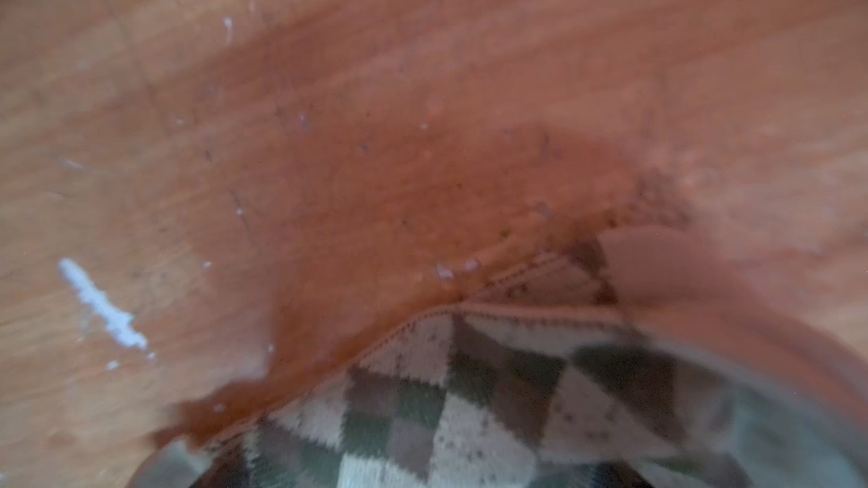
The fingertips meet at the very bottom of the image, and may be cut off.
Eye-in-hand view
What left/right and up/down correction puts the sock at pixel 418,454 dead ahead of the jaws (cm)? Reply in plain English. Move the gripper 0.1 cm to the right and 0.5 cm up.
